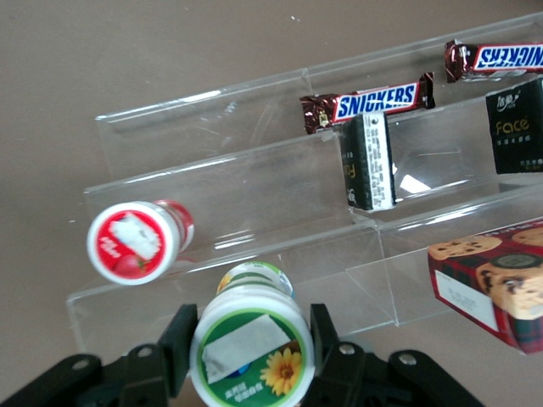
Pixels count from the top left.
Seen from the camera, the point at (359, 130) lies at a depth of 24.3 centimeters.
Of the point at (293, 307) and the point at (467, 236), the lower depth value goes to the point at (293, 307).
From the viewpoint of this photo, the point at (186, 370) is 12.9 centimeters away.
